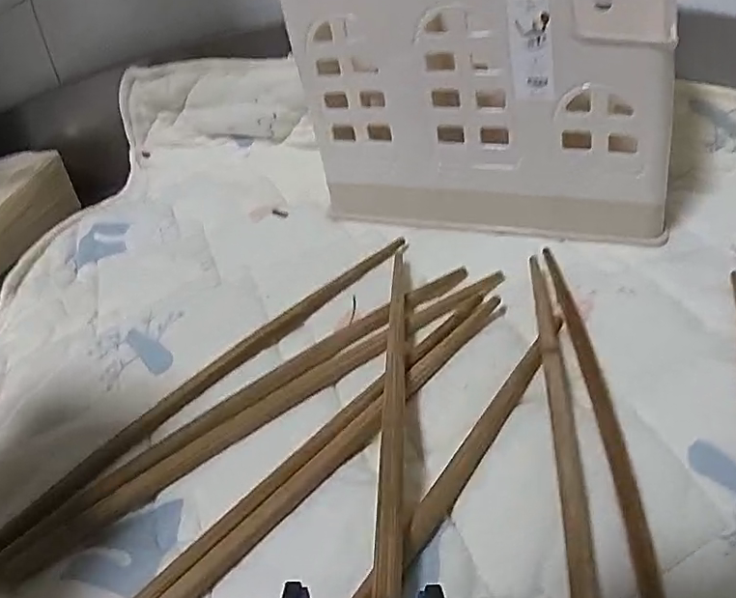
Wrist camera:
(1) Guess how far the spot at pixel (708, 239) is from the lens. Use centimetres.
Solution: Maybe 28.1 centimetres.
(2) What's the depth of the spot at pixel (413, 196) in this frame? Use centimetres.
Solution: It's about 31.7 centimetres away.
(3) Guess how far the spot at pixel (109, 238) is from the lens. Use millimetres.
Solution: It's roughly 378 millimetres from the lens.
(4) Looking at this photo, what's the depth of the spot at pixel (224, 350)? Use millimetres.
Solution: Estimated at 257 millimetres.
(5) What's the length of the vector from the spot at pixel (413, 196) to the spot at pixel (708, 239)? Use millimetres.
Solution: I'd say 160 millimetres.
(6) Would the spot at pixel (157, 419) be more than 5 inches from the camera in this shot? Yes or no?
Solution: Yes
